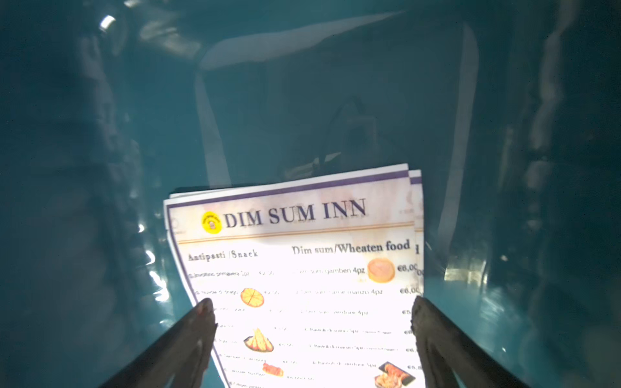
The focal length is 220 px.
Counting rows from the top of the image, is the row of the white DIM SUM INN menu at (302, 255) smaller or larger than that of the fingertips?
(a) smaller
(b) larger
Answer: a
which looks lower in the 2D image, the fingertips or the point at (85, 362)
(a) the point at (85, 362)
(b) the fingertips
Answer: a
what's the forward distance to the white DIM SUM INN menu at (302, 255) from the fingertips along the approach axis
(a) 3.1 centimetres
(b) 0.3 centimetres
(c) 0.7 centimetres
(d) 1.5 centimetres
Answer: a
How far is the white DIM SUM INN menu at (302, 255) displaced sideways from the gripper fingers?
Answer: Left by 0.6 centimetres.
